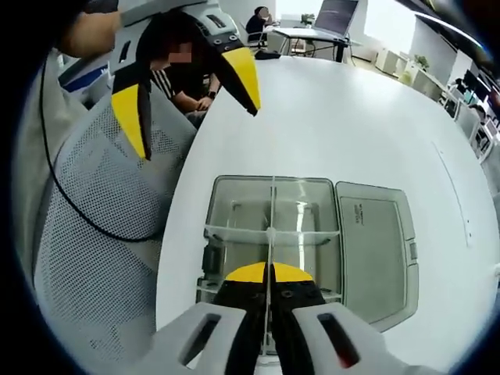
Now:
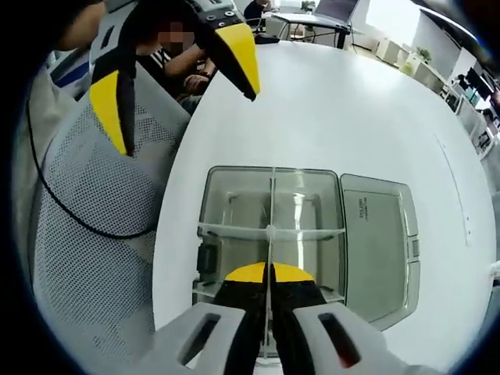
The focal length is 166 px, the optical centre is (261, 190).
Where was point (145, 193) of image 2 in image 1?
[152, 200]
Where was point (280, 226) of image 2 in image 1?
[279, 229]
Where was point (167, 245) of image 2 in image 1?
[173, 250]
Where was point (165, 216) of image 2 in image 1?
[171, 222]
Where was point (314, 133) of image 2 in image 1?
[313, 145]
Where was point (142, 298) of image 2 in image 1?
[144, 300]
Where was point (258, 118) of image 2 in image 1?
[260, 132]
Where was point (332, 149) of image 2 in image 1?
[330, 160]
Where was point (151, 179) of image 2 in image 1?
[156, 189]
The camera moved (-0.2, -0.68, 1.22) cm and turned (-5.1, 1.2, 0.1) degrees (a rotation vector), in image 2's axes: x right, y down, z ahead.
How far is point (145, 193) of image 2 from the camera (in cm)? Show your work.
Match in image 1: (152, 200)
Lens distortion: too large to triangulate
Depth ≈ 19.4 cm
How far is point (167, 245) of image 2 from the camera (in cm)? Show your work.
Match in image 1: (173, 250)
Lens distortion: too large to triangulate
Depth ≈ 15.9 cm
